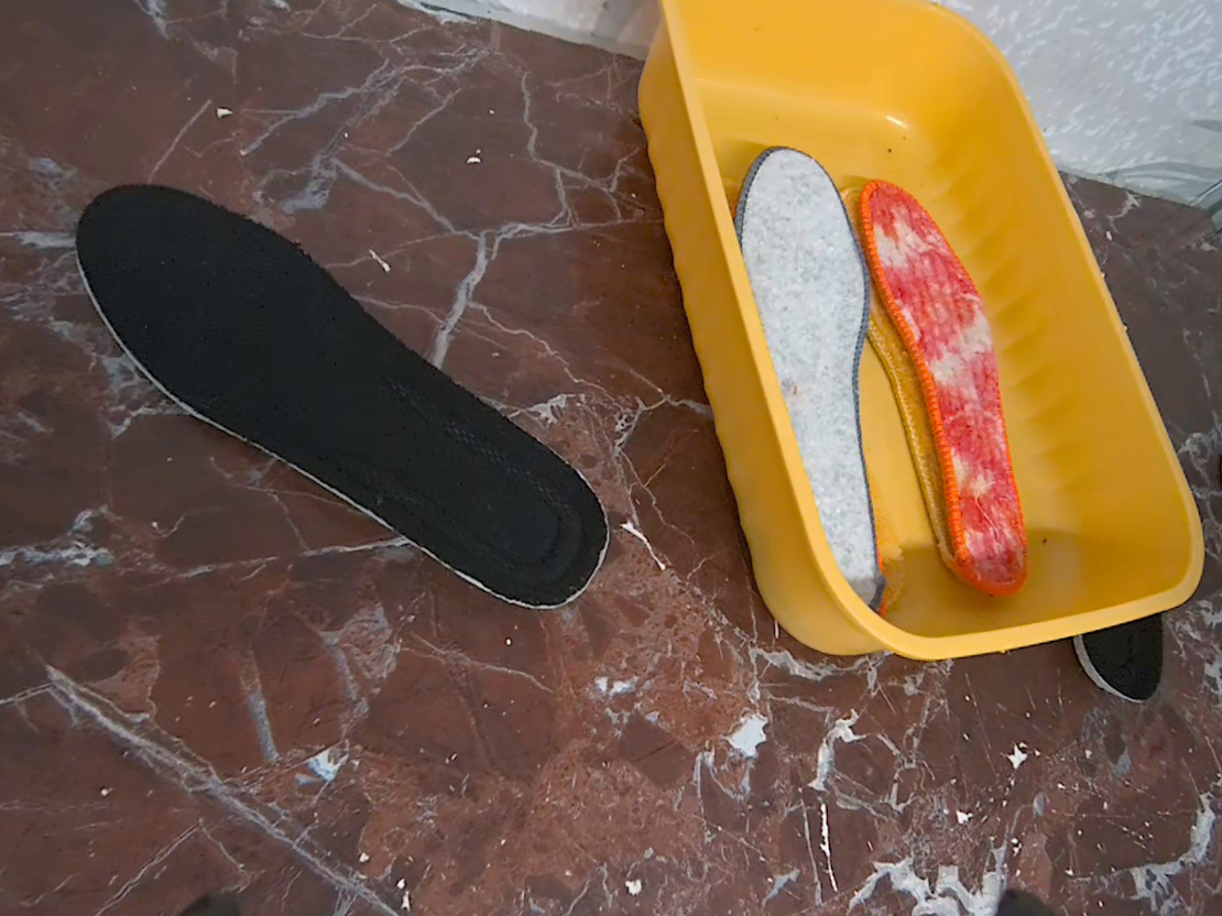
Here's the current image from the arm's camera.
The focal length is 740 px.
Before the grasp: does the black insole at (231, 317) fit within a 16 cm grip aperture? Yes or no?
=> Yes.
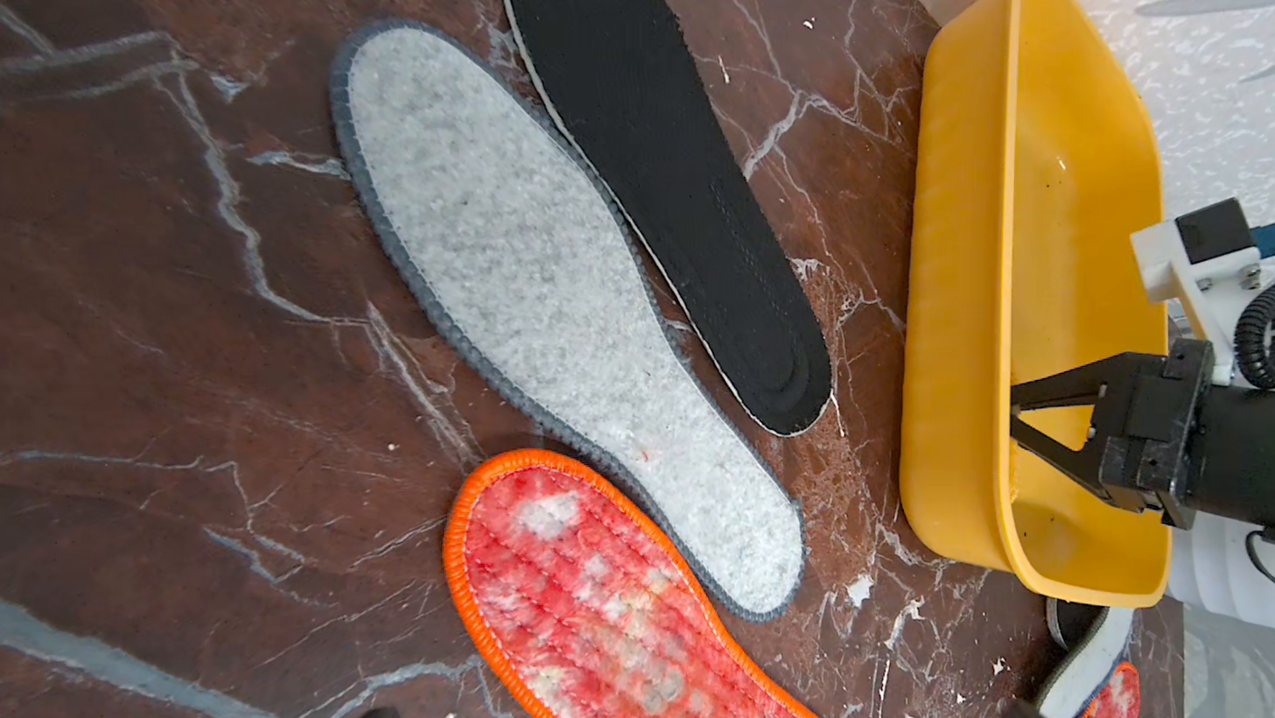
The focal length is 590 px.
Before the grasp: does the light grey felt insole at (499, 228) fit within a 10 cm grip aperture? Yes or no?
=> Yes.
